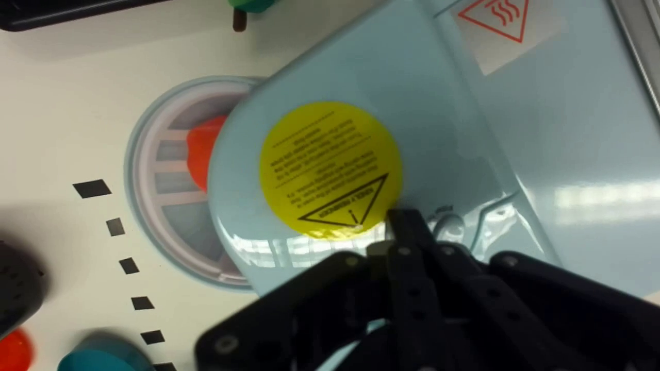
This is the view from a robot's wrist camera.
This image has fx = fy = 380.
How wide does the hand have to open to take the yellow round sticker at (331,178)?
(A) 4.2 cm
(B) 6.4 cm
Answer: B
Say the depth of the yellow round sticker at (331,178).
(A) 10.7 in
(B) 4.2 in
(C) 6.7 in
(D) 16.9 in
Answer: C
